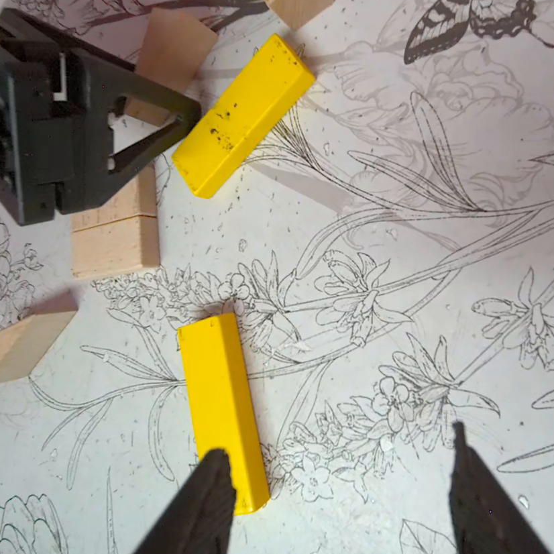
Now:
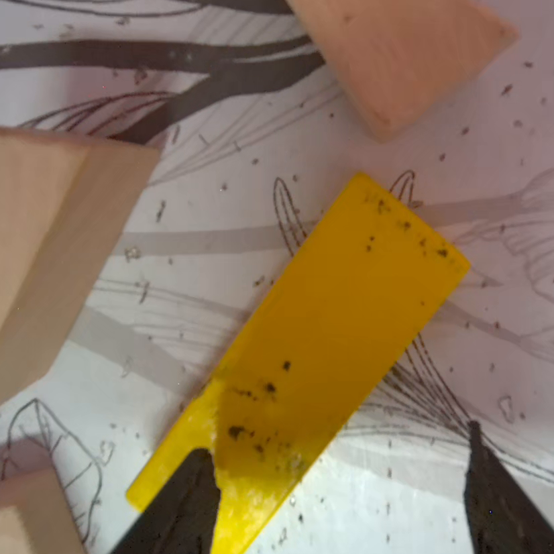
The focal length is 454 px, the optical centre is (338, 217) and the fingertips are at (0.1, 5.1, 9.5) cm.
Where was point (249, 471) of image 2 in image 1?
[214, 148]
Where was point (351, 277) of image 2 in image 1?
[263, 71]
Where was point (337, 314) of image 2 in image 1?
[256, 86]
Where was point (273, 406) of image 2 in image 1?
[228, 121]
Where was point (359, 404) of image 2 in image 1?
[266, 135]
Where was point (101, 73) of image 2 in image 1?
[204, 9]
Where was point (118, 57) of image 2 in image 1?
[211, 2]
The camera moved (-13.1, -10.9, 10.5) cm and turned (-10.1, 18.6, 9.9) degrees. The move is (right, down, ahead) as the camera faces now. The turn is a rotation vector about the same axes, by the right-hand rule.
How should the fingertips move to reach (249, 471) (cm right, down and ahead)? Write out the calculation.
Same point in image 1: (214, 148)
Lens distortion: small
With the camera's turn undone = (214, 148) rotated by (10.1, -18.6, -9.9) degrees = (2, 86)
Parallax in y = 86 − 471 = -385 px
Pixels from centre = 86 − 217 = -131 px
Depth = (focal length × move down − pixels from centre × move ahead) ÷ parallax = (454 × (-10.9) − (-131) × 10.5) ÷ (-385) = (-4948.6 − (-1375.5)) ÷ (-385) = -3573.1 ÷ (-385) = 9.3 cm
Right of the camera ≈ -1.8 cm
Down from the camera ≈ 4.8 cm
From the fingertips = (right, down, depth) − fingertips = (-1.8, 4.8, 9.3) − (0.1, 5.1, 9.5) = (-1.9, -0.3, -0.2) cm
Between the fingers? yes
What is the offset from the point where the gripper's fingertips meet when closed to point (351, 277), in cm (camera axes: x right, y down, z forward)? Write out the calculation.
Same point in image 1: (263, 71)
Lens distortion: small
With the camera's turn undone = (263, 71) rotated by (10.1, -18.6, -9.9) degrees = (44, -18)
Parallax in x = 44 − 351 = -307 px
Pixels from centre = 44 − 338 = -294 px
Depth = (focal length × move right − pixels from centre × move ahead) ÷ parallax = (454 × (-13.1) − (-294) × 10.5) ÷ (-307) = (-5947.4 − (-3087)) ÷ (-307) = -2860.4 ÷ (-307) = 9.3 cm
Right of the camera = (x − centre x) × depth ÷ focal length = (351 − 338) × 9.3 ÷ 454 = 0.3 cm
Down from the camera = (y − centre y) × depth ÷ focal length = (277 − 217) × 9.3 ÷ 454 = 1.2 cm
From the fingertips = (right, down, depth) − fingertips = (0.3, 1.2, 9.3) − (0.1, 5.1, 9.5) = (0.2, -3.9, -0.2) cm
Between the fingers? no
